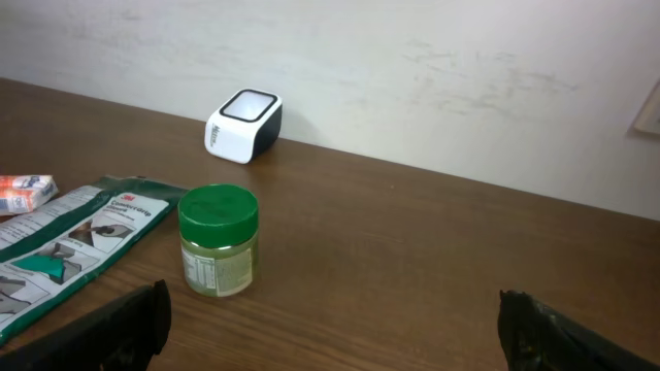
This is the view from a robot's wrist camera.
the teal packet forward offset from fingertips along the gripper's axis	7.5in
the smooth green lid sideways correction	left: 3.6in
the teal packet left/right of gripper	left
